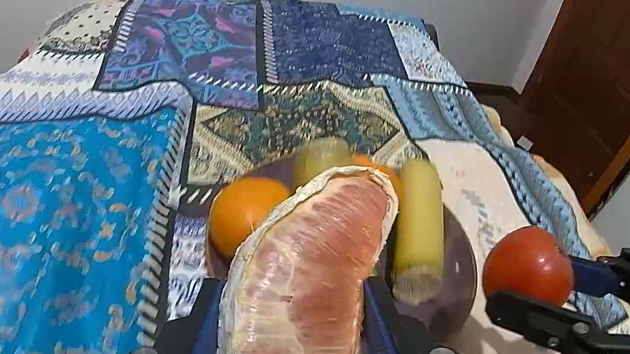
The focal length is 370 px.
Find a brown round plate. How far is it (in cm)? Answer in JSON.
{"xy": [445, 313], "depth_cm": 22.1}
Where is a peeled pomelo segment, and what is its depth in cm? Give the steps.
Location: (292, 299)
Edges: (224, 289), (362, 314)
Size in the image = sqrt((362 - 224)**2 + (314 - 289)**2) = 140 px
Real size ~ 4.1 cm
Depth = focal length * real size / size in the image = 370 * 4.1 / 140 = 10.8 cm
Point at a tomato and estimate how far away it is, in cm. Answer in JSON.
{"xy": [528, 262], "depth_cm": 13.7}
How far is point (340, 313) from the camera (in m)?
0.101
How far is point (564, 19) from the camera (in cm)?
148.3
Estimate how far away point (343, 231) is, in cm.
11.4
